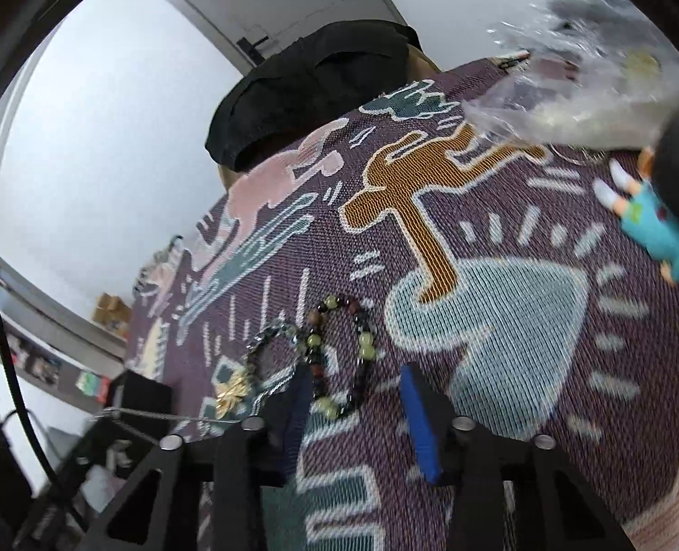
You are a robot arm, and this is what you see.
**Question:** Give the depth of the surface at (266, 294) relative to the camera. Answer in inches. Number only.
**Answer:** 9.3

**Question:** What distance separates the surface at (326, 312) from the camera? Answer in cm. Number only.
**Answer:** 18.5

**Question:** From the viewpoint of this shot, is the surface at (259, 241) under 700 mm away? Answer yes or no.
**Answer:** Yes

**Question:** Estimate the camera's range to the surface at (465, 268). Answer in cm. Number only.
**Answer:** 14.5

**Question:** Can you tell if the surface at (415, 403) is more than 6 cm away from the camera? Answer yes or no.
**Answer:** Yes

